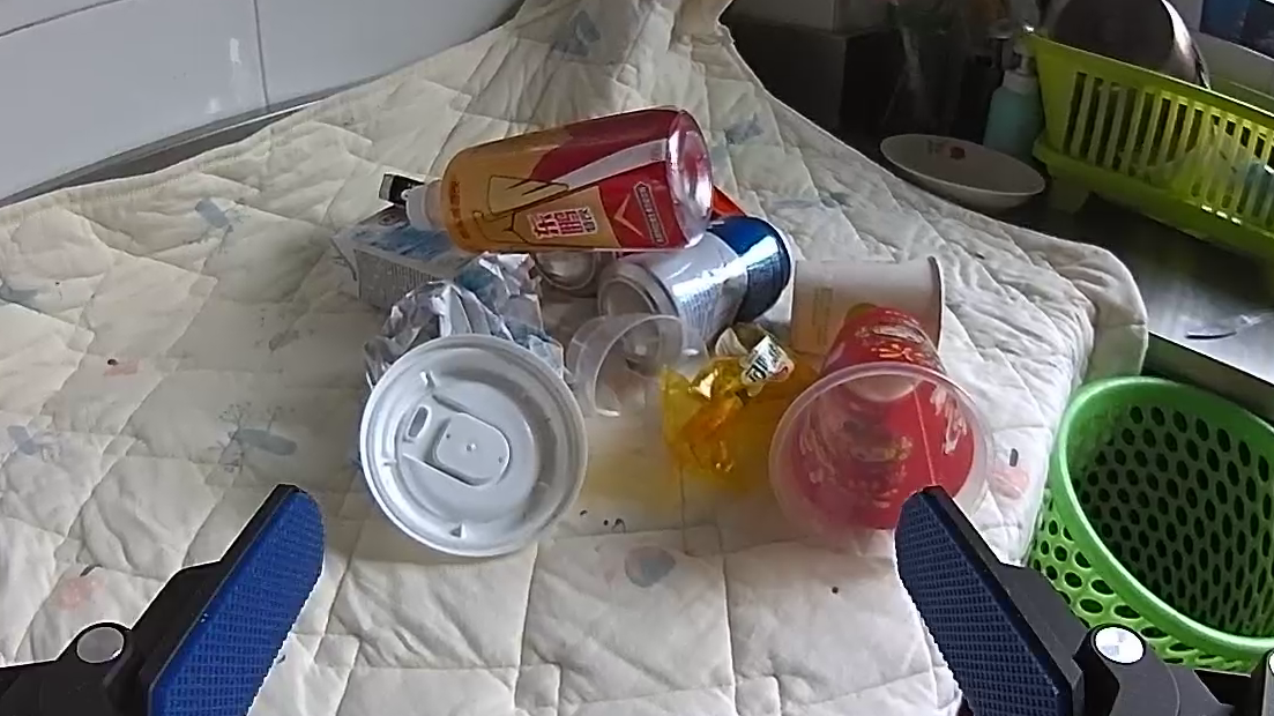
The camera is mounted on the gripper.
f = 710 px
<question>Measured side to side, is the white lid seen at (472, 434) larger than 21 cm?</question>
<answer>No.</answer>
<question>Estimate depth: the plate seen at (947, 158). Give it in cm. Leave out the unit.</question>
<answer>73.9</answer>
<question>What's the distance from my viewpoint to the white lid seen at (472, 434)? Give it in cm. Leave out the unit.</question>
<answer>30.2</answer>
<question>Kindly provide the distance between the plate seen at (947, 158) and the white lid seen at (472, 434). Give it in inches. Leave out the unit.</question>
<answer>26.0</answer>
